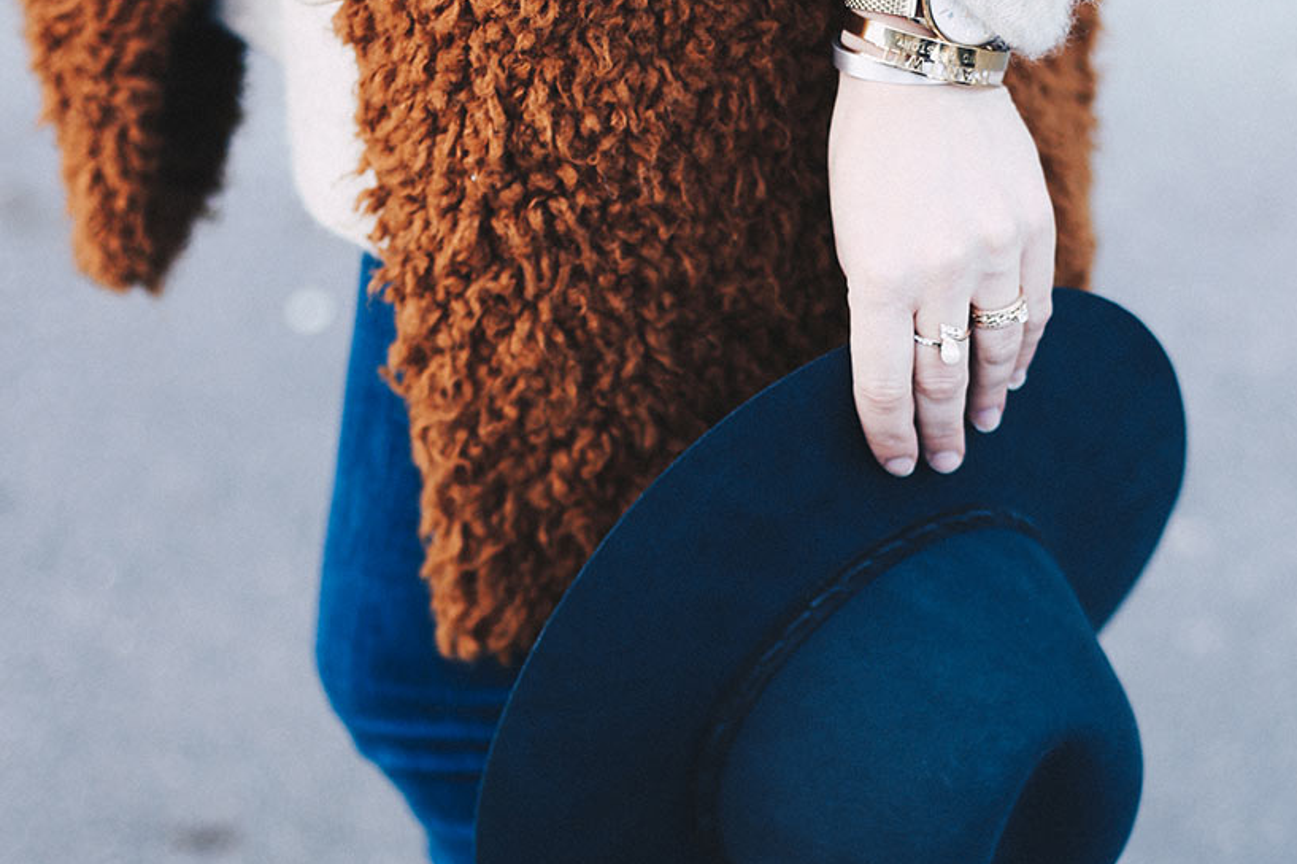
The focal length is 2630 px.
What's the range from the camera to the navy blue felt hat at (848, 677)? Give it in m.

0.985 m

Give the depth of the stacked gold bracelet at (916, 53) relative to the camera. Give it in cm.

94.3 cm

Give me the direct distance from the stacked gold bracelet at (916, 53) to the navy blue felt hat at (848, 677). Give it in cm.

23.4 cm

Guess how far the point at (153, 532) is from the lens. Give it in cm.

202.2 cm

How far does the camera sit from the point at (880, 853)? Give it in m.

0.969 m

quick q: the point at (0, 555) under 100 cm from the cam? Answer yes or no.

no

